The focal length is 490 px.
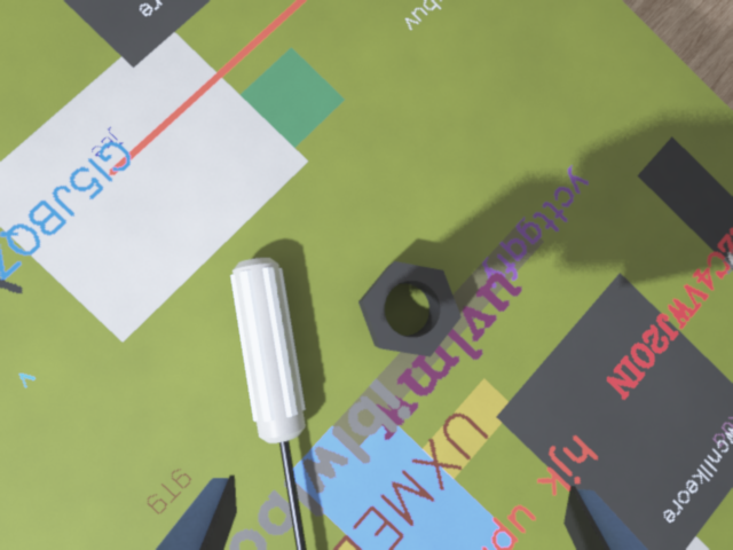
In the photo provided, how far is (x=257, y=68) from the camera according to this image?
23.7cm

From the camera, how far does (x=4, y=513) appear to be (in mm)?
209

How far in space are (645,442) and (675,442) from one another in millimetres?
16

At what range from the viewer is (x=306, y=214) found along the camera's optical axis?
23.4 centimetres

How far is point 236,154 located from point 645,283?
21.3 cm

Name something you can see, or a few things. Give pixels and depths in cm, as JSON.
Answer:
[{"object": "nut", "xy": [436, 304], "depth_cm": 22.2}, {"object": "screwdriver", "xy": [272, 366], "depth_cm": 20.6}]

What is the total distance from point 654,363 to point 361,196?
169 millimetres

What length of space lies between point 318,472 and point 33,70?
0.225 metres

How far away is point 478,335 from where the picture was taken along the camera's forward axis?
23.8cm

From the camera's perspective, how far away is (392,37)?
0.808 ft

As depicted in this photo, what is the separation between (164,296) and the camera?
0.224 meters

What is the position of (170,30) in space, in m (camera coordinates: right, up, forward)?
(-0.093, 0.116, 0.234)

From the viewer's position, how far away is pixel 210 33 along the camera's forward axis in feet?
0.775

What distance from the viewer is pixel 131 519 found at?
21.4 centimetres

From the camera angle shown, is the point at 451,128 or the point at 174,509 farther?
the point at 451,128

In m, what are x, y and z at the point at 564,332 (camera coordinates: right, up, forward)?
(0.097, -0.029, 0.243)
